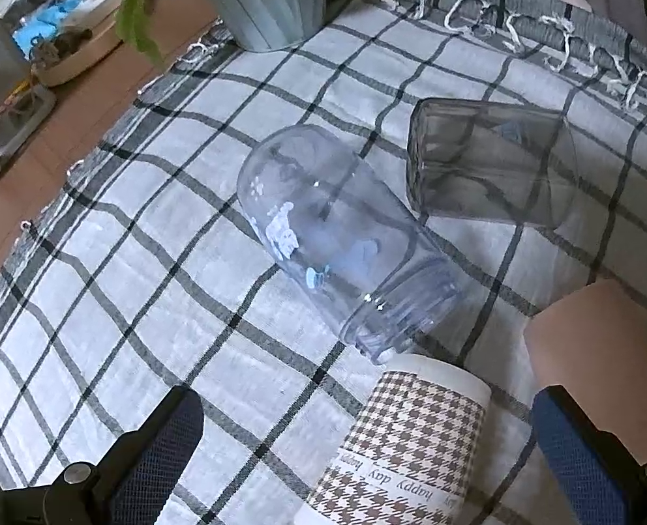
Measure the checked cloth at (111, 302) to the houndstooth paper cup at (398, 471), straight line.
Answer: 22.6 cm
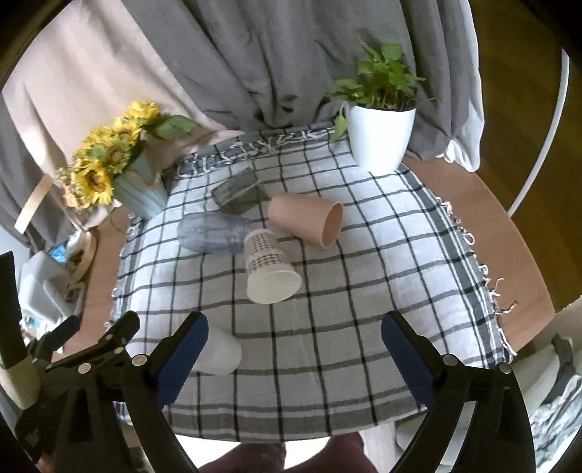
Measure the dark grey cup at (238, 193) to point (129, 146), straight line.
Answer: 23.7 cm
